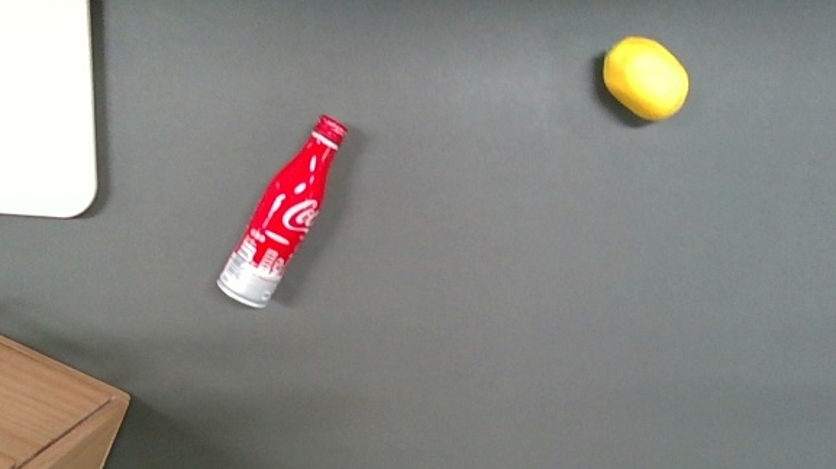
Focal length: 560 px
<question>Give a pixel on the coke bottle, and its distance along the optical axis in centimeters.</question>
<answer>(281, 214), 51 cm</answer>
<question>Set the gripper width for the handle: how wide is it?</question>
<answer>No handle visible.</answer>
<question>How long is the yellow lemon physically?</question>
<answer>8 cm.</answer>
